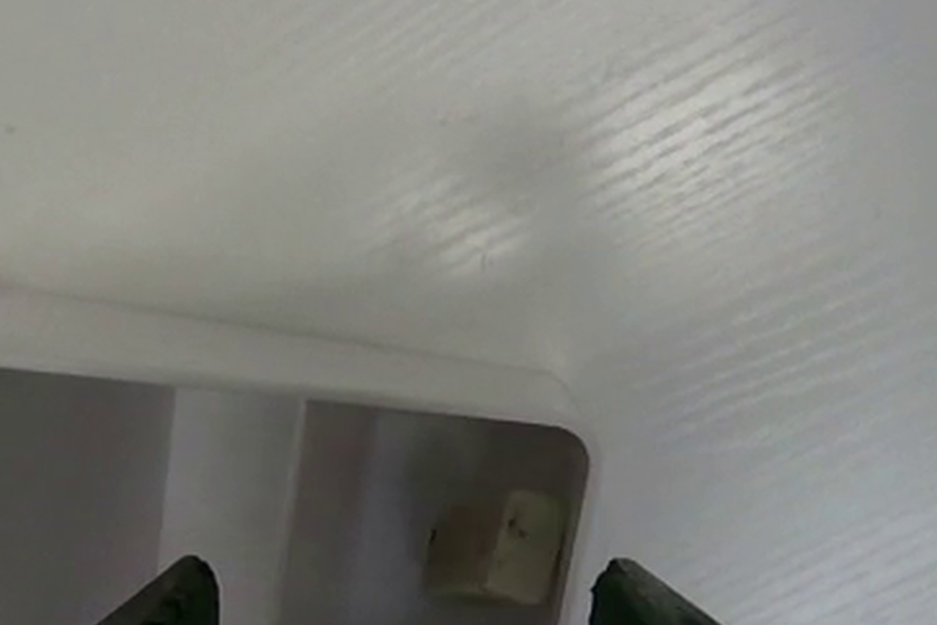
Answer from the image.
Q1. Should the TCP slide left or right to align with the beige eraser at (494, 551)?
A1. In the photo, the beige eraser at (494, 551) is found to the right of the gripper.

Q2. Distance, please: fingertips to the white organiser at (86, 442).
A2. The white organiser at (86, 442) lies roughly 8.3 centimetres from the fingertips.

Q3. With 2 centimetres more along my pointing direction, would I still be short of the beige eraser at (494, 551)?
A3. yes

